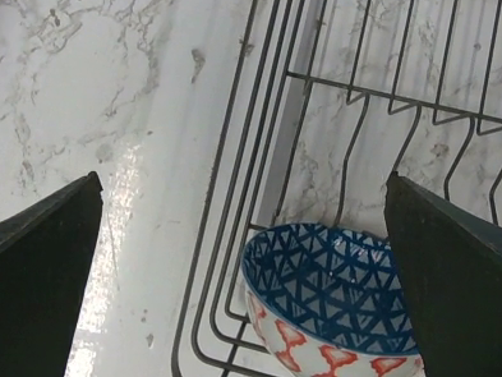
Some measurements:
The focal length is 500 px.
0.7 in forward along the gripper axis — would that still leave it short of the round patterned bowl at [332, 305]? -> yes
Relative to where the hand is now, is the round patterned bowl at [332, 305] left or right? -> right
